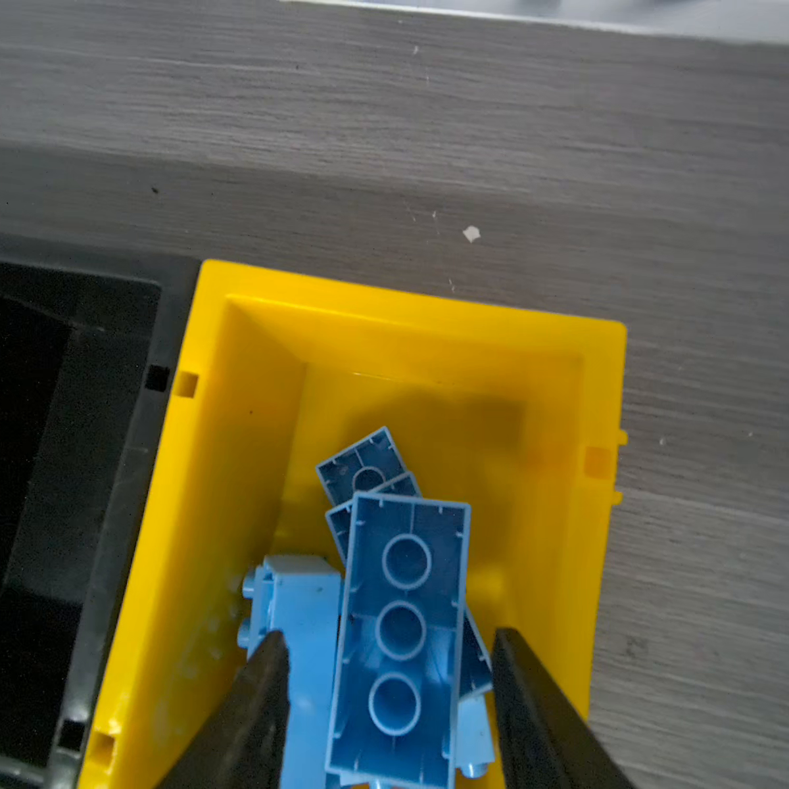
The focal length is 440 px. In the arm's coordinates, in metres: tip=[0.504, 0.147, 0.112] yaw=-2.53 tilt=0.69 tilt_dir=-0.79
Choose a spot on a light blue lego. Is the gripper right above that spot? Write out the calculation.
Light blue lego: pixel (392, 721)
Where the gripper would land: (413, 627)
Error right in the picture ≈ -0.005 m
Error up in the picture ≈ -0.020 m
Picture right, in the arm's axes = (cos(yaw), sin(yaw)) = (cos(-2.53), sin(-2.53)) = (-0.819, -0.574)
Picture up, in the arm's axes = (-sin(yaw), cos(yaw)) = (0.574, -0.819)
Move = error right × picture right + error up × picture up = -0.005 × (-0.819, -0.574) + (-0.020) × (0.574, -0.819) = (-0.007, 0.019) m
Goal = tip + move = (0.504, 0.147) + (-0.007, 0.019) = (0.497, 0.166) m
Length of the move = √((-0.007)² + 0.019²) = 0.02025 m
Lined up (within 0.02 m)? 0.02025 ≥ 0.02, so no
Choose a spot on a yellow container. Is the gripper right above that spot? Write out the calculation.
Yellow container: pixel (244, 502)
Where the gripper would land: (413, 627)
Error right in the picture ≈ -0.062 m
Error up in the picture ≈ 0.028 m
Picture right, in the arm's axes = (cos(yaw), sin(yaw)) = (cos(-2.53), sin(-2.53)) = (-0.819, -0.574)
Picture up, in the arm's axes = (-sin(yaw), cos(yaw)) = (0.574, -0.819)
Move = error right × picture right + error up × picture up = -0.062 × (-0.819, -0.574) + 0.028 × (0.574, -0.819) = (0.067, 0.013) m
Goal = tip + move = (0.504, 0.147) + (0.067, 0.013) = (0.571, 0.160) m
Length of the move = √(0.067² + 0.013²) = 0.068 m
Lined up (within 0.02 m)? 0.068 ≥ 0.02, so no
